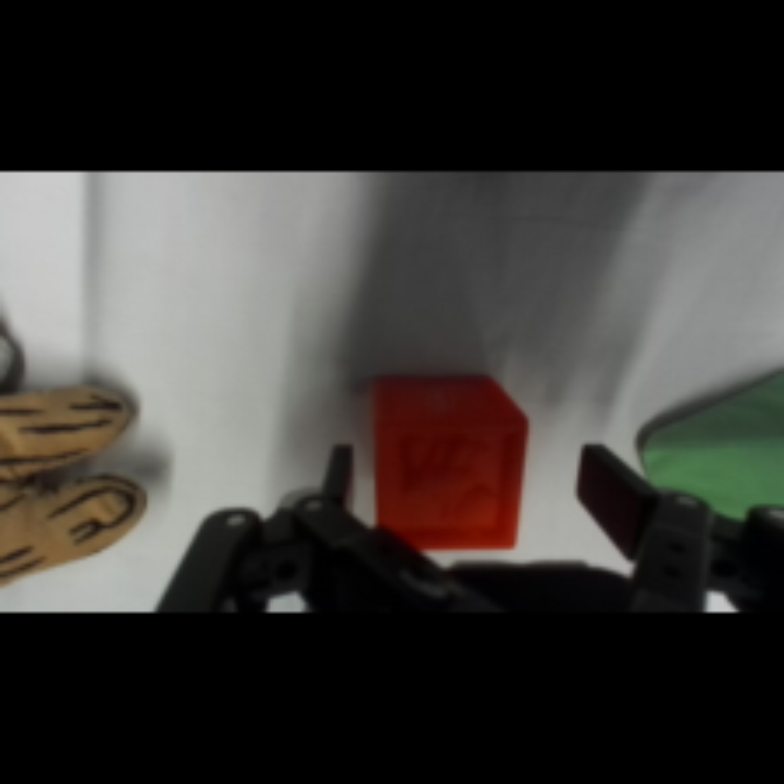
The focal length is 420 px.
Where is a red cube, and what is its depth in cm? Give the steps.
Pixel: (449, 453)
Edge pixels: (376, 463), (523, 463)
Apparent span = 523 - 376 = 147 px
Physical span ~ 5.5 cm
Distance = focal length * physical span / apparent span = 420 * 5.5 / 147 = 15.7 cm
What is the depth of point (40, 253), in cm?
18.2
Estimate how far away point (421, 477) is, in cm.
16.1
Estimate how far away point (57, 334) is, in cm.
19.3
